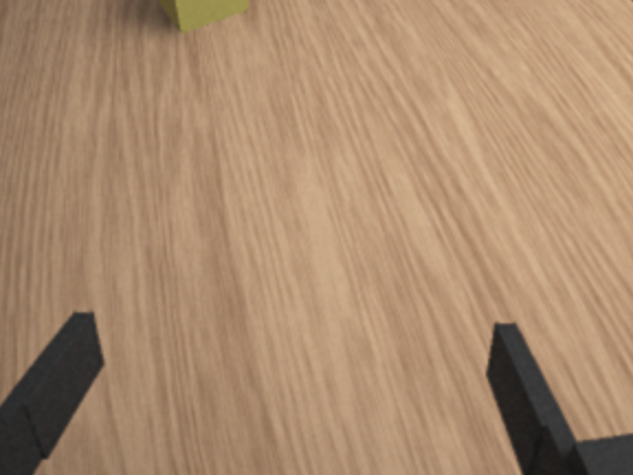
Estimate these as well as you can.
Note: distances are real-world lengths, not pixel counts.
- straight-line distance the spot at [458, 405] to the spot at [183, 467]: 5 inches
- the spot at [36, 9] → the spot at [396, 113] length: 13 inches
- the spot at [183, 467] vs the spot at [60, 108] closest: the spot at [183, 467]
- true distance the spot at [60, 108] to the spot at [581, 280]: 13 inches
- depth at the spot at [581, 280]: 10 inches
